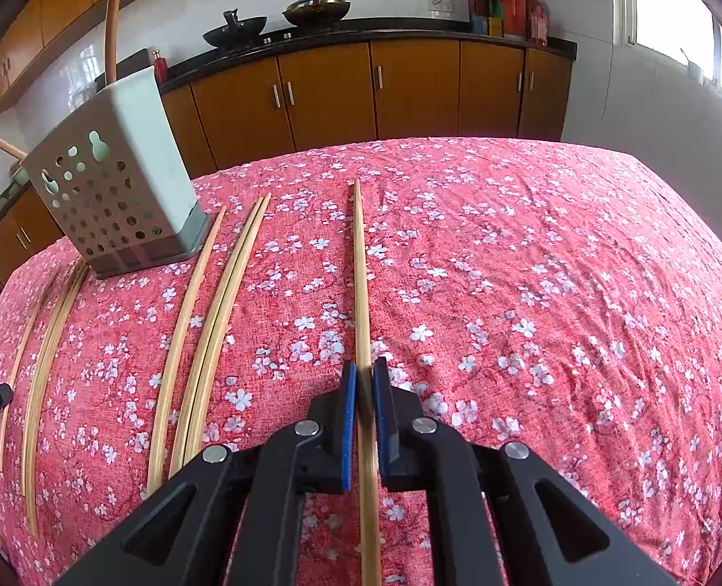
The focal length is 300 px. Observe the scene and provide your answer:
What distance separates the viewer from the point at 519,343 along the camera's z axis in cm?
13.2

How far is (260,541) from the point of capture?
0.040 metres

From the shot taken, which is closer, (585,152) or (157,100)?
(157,100)

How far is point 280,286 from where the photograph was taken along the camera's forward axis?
171 mm

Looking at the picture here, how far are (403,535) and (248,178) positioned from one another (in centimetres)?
30.8

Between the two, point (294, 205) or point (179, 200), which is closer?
point (179, 200)

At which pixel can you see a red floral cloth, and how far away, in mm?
(534, 281), 158 mm

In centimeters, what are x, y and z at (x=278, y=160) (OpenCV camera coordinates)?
(-8.9, -14.3, 29.3)

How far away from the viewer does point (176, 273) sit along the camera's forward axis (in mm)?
190

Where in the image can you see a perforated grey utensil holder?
(113, 193)

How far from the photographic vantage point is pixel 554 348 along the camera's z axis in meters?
0.127

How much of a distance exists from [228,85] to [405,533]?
1.377 metres

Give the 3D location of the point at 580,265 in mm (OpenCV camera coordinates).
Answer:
(149, -19, 162)

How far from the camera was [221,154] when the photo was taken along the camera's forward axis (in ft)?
3.754

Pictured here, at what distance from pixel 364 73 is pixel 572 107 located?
121.3cm

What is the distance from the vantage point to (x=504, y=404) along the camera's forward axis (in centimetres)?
11.4

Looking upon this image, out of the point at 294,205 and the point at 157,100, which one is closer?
the point at 157,100

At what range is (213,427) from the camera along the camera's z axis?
11.8cm

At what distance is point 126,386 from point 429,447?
169 millimetres
